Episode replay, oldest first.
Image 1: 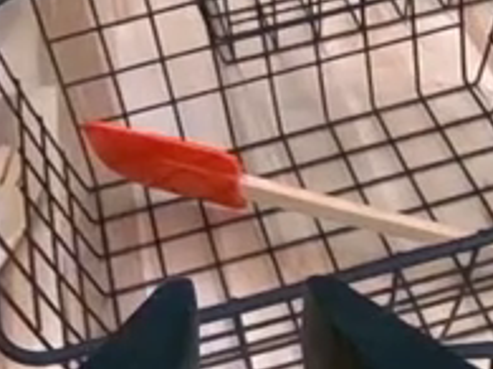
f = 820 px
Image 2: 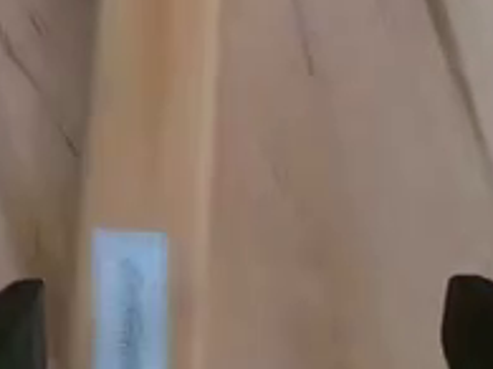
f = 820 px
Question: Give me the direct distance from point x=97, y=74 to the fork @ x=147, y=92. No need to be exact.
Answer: Approximately 1 cm.

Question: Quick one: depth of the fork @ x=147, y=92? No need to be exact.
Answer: Approximately 14 cm.

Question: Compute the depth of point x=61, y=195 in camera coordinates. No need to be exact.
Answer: Approximately 14 cm.

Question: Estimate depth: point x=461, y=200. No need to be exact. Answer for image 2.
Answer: Approximately 14 cm.

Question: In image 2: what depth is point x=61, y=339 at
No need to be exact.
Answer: Approximately 15 cm.

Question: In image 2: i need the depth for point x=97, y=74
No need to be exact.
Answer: Approximately 14 cm.

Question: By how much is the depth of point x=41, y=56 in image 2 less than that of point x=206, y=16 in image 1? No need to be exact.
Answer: 38 cm.

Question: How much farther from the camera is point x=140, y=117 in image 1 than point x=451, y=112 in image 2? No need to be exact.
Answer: 36 cm.

